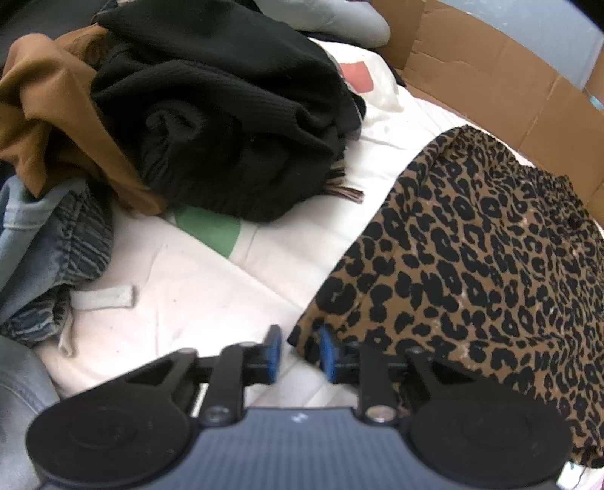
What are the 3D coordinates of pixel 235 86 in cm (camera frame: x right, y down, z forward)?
(-3.2, -8.6, 11.2)

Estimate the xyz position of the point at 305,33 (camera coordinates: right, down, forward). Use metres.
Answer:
(0.007, -0.347, 0.309)

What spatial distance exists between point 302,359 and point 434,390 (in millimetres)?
102

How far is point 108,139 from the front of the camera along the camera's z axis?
0.116m

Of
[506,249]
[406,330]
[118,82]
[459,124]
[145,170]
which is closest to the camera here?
[118,82]

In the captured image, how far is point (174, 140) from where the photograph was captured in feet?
0.377

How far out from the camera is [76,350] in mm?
132

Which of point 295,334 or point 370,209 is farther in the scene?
point 370,209

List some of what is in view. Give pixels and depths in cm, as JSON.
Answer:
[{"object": "white bed sheet", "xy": [196, 294], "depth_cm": 16.6}]

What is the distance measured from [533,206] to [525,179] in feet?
0.169

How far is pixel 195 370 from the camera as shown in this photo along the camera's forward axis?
3.39 inches

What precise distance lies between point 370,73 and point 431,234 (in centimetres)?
26.6

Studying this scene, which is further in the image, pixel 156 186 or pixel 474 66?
pixel 474 66

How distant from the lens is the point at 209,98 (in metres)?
0.114

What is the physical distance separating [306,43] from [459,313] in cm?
27.2

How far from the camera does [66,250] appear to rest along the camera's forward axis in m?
0.124

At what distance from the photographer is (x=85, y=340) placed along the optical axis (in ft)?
0.448

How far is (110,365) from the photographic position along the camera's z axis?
0.134 m
